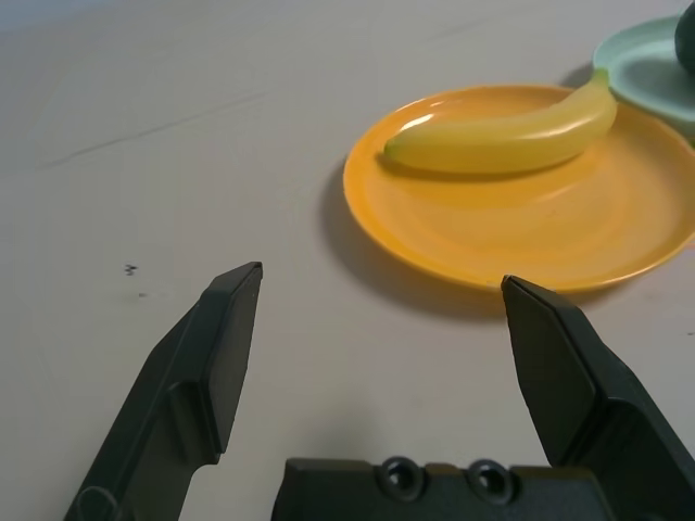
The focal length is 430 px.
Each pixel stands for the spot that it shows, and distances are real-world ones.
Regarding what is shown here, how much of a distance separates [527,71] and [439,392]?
281 mm

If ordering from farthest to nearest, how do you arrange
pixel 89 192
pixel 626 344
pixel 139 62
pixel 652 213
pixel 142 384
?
1. pixel 139 62
2. pixel 89 192
3. pixel 652 213
4. pixel 626 344
5. pixel 142 384

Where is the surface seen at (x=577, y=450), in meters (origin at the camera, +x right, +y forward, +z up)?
(0.046, 0.086, -0.038)

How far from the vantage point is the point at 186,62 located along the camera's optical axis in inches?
17.92

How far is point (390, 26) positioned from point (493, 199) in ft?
0.932

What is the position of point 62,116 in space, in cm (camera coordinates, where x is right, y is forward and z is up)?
(-27.6, 41.2, 14.3)

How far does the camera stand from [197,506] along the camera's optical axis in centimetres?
15.8

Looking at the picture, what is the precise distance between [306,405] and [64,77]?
505 mm

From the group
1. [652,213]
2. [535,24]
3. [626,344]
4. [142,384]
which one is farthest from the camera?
[535,24]

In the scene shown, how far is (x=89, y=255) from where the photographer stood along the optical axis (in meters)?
0.264

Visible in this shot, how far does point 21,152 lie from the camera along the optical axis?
0.371 meters

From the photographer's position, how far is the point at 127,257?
25.7 centimetres

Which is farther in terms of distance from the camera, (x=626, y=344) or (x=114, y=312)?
(x=114, y=312)

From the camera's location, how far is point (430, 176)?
26.4 cm

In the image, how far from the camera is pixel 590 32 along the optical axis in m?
0.364

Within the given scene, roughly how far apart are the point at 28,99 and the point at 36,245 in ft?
0.893

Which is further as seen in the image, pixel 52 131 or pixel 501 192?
pixel 52 131

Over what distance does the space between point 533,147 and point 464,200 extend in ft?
0.159

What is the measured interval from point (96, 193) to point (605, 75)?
0.361 metres

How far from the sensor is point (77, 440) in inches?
7.16

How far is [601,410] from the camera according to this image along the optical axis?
0.258ft

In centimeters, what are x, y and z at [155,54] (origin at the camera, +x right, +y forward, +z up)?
(-21.7, 48.2, 23.7)
